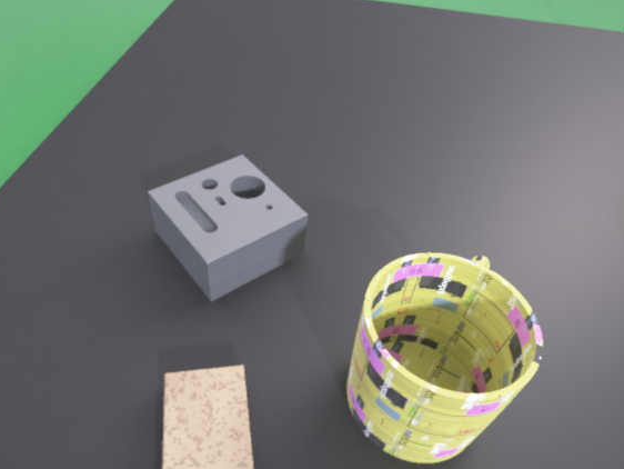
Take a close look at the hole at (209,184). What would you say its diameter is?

~1.2 cm

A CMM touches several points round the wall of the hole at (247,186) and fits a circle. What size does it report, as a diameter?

~2.5 cm

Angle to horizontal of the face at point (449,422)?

~88°

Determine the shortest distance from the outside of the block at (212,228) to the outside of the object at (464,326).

~8.4 cm

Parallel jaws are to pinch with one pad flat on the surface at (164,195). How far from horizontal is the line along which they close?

~90°

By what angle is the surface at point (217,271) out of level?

~90°

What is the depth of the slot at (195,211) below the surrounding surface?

~0.5 cm

